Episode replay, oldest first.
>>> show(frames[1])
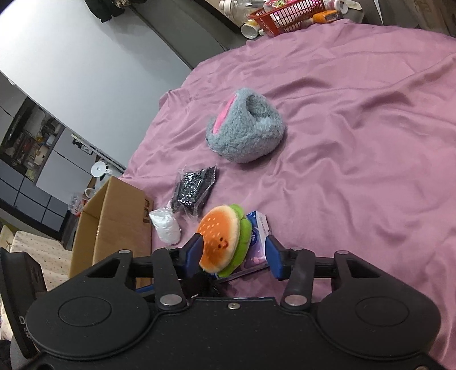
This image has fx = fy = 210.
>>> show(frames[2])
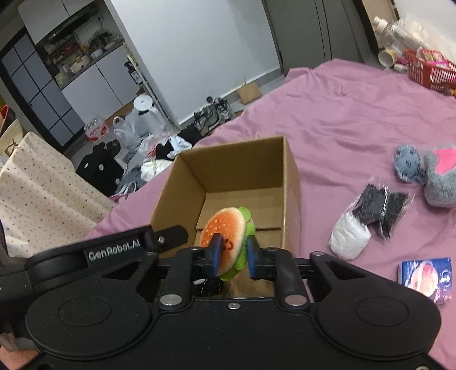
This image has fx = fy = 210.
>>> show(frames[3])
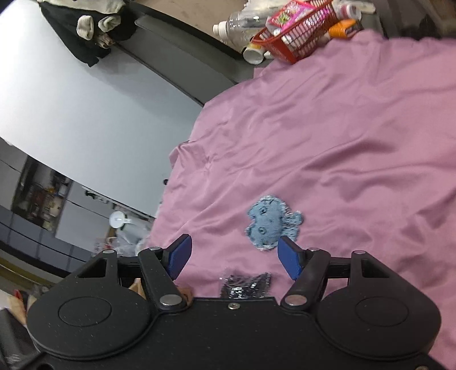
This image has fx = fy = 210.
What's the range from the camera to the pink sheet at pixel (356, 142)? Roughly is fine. 19 cm
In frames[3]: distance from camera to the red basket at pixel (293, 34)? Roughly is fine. 33 cm
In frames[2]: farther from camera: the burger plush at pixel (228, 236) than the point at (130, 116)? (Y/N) N
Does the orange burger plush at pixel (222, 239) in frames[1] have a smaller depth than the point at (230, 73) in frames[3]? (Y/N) Y
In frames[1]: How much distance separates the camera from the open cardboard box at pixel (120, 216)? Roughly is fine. 29 cm
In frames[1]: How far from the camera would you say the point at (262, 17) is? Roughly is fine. 38 cm
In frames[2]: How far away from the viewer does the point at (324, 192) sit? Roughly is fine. 27 cm
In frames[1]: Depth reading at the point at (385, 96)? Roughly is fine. 16 cm
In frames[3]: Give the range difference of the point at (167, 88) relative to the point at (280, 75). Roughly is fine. 100 cm
